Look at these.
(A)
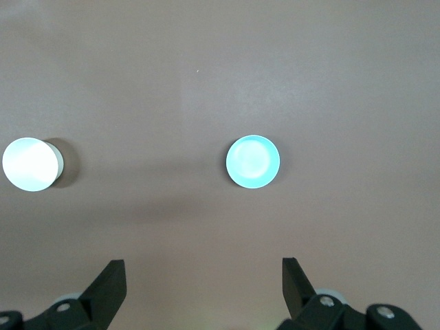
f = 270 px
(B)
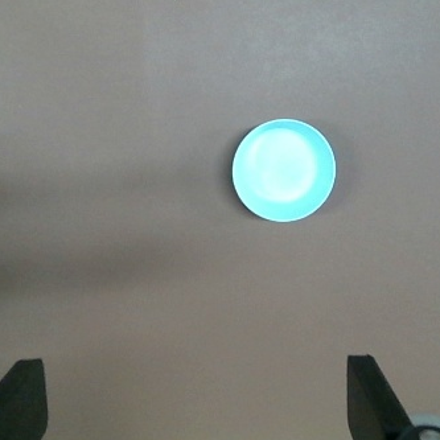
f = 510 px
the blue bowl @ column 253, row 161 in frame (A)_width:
4.8 in
